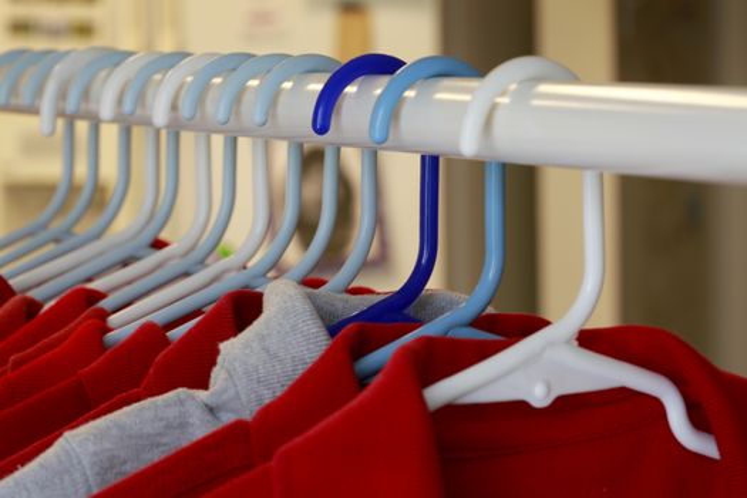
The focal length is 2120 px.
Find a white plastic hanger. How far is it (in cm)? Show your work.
Location: (555, 342)
Endpoints: (495, 69), (578, 390)
Span in pixels = √((578 − 495)² + (390 − 69)²) = 332 px
True span ≈ 12.5 cm
Depth = focal length × true span ÷ span in pixels = 2120 × 12.5 ÷ 332 = 79.8 cm
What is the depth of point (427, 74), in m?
0.805
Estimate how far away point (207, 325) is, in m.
0.880
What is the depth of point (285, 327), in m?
0.827
